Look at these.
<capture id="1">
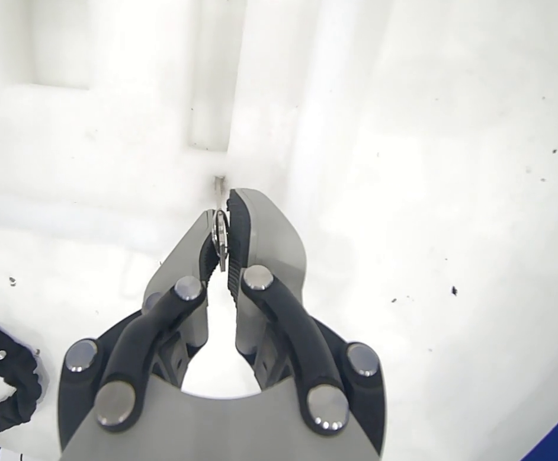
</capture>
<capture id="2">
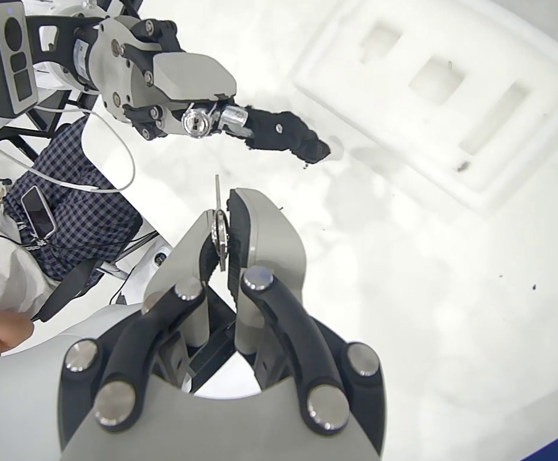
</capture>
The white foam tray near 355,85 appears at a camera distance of 40.2 centimetres.
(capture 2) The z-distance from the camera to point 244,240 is 10.3 centimetres.
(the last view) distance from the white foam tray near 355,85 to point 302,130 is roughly 21.8 centimetres
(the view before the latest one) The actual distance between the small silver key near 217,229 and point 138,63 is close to 9.2 centimetres.
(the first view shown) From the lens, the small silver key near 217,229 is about 11.2 centimetres away.
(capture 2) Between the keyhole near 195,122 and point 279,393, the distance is 17.1 centimetres.
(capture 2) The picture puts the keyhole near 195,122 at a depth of 18.4 centimetres.
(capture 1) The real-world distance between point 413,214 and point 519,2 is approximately 12.6 centimetres.
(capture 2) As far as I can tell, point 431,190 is 42.6 centimetres from the camera.
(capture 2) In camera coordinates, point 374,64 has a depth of 39.1 centimetres.
